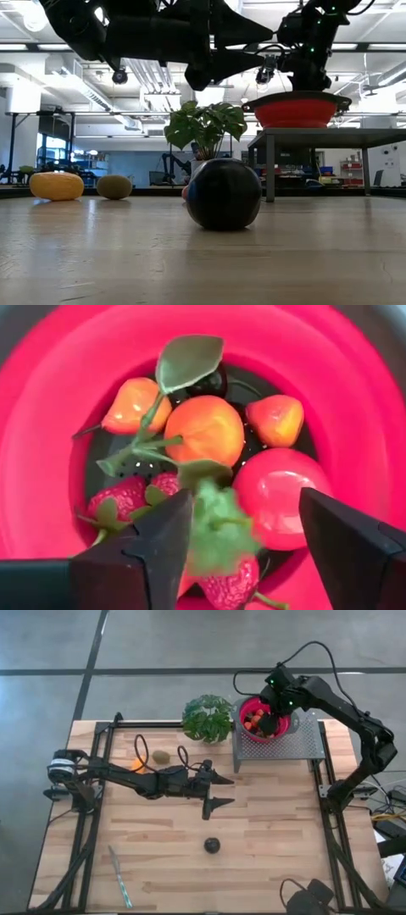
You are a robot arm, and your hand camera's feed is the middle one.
Any idea how wide the orange ball at column 207, row 429 is?
Answer:
approximately 1.6 inches
How far is the red apple at column 274, row 493 away from the orange ball at column 207, row 429?
Answer:
approximately 1.8 inches
Estimate how far from the lens the blurred green-capped strawberry at column 227, row 558 is.
Answer:
approximately 5.1 inches
